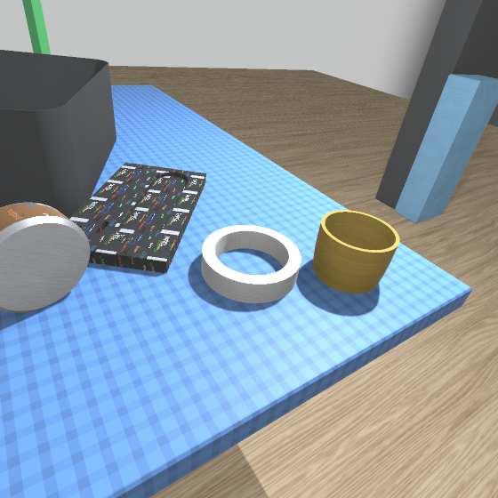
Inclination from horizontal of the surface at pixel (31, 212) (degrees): 11°
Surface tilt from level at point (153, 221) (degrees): 0°
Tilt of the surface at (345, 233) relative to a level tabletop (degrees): 87°
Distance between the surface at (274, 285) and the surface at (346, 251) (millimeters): 75 mm
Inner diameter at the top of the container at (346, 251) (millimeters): 71 mm
